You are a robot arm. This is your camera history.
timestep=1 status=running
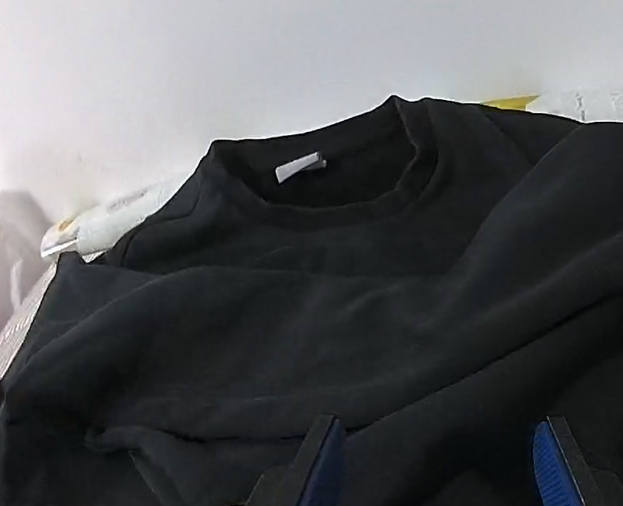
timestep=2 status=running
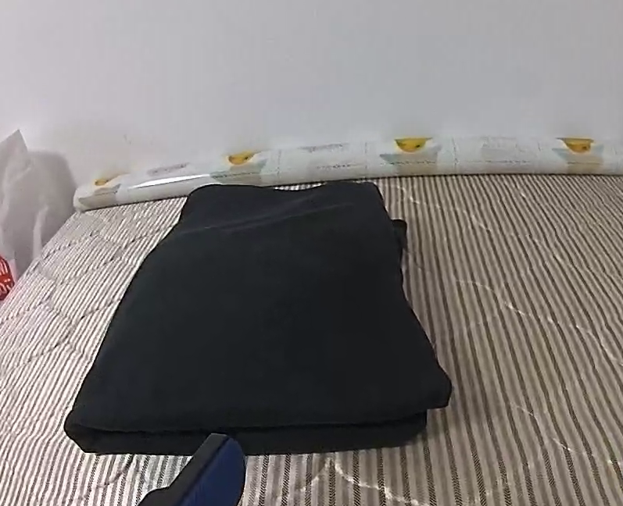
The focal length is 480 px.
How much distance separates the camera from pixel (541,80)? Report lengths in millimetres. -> 637
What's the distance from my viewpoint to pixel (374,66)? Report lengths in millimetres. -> 664
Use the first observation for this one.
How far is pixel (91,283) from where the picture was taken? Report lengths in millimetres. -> 338
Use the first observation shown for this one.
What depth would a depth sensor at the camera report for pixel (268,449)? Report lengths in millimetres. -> 176
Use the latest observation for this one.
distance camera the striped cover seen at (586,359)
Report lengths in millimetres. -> 345
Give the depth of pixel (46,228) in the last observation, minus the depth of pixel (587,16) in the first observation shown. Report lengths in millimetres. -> 479
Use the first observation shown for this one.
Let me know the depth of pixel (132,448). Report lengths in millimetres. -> 199
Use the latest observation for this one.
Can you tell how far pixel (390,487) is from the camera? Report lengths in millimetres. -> 269
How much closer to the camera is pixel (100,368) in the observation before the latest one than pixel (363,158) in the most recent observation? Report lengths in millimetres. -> 459
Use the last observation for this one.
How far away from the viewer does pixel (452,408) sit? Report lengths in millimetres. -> 320
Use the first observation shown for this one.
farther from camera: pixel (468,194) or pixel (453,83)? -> pixel (453,83)
